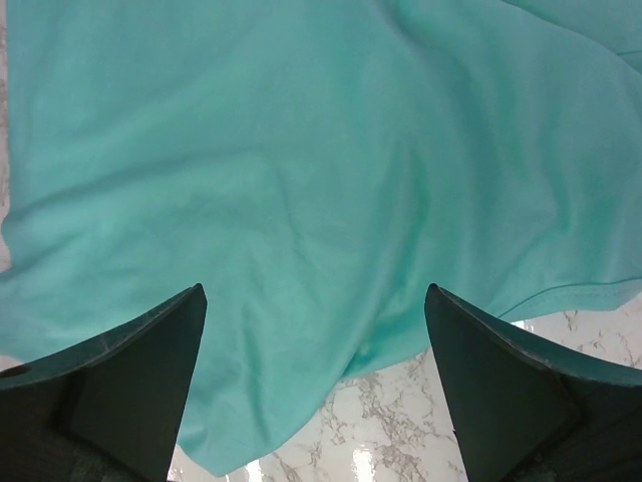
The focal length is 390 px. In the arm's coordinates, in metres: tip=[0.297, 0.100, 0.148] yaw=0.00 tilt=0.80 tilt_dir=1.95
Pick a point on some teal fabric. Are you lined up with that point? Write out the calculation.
Teal fabric: at (315, 160)
Spot straight below the gripper: (384, 247)
Offset right in the picture ≈ -0.049 m
Offset up in the picture ≈ 0.061 m
Picture right, in the arm's axes = (cos(yaw), sin(yaw)) = (cos(0.00), sin(0.00)) = (1.000, 0.000)
Picture up, in the arm's axes = (-sin(yaw), cos(yaw)) = (0.000, 1.000)
Move = offset right × picture right + offset up × picture up = -0.049 × (1.000, 0.000) + 0.061 × (0.000, 1.000) = (-0.049, 0.061) m
Target = tip + move = (0.297, 0.100) + (-0.049, 0.061) = (0.248, 0.161) m
Length of the move = √((-0.049)² + 0.061²) = 0.078 m
Lined up (within 0.02 m)? 0.078 ≥ 0.02, so no
